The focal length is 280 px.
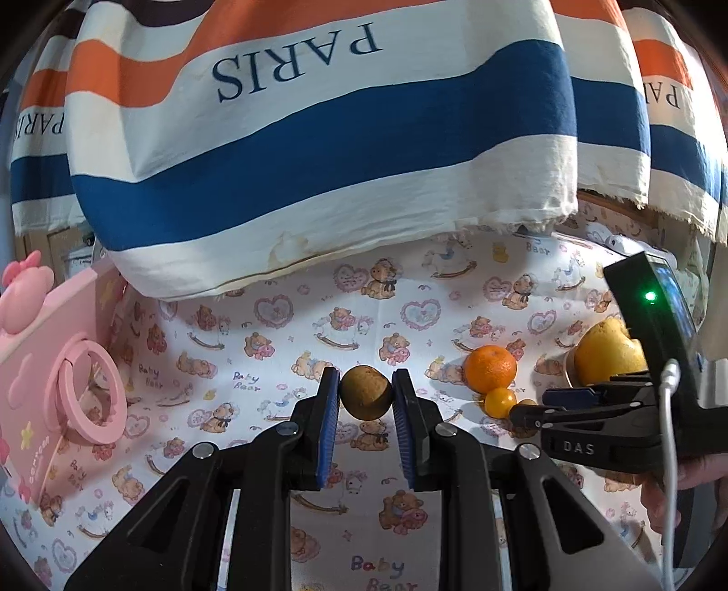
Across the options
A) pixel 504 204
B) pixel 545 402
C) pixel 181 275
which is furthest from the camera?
pixel 545 402

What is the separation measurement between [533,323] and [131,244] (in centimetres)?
35.8

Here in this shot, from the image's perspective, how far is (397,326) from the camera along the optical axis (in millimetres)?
257

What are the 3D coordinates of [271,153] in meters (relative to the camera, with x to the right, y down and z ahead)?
(-0.061, -0.095, 0.161)

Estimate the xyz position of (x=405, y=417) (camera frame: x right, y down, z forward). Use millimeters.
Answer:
(13, 39, 82)

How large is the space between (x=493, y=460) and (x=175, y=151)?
0.251m

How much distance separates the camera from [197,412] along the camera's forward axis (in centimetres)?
21.0

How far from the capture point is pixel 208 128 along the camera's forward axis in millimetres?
151

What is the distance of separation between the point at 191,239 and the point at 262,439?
15.6cm

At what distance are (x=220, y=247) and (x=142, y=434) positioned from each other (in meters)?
0.191

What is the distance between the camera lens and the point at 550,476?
0.048m

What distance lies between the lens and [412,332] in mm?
259

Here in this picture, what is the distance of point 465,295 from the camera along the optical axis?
240mm

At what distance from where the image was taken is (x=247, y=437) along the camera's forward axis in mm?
187

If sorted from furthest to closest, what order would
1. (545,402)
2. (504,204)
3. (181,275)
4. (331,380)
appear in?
1. (545,402)
2. (181,275)
3. (504,204)
4. (331,380)

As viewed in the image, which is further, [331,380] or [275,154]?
[275,154]

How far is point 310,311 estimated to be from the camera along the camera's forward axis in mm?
245

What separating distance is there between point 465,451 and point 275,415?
0.193m

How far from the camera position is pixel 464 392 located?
0.802ft

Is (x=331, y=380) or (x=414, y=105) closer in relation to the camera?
(x=331, y=380)

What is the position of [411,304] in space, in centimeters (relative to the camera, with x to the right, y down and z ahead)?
(4.2, 0.8, 24.6)

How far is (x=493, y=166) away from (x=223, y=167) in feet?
0.574

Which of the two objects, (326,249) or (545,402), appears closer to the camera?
(326,249)
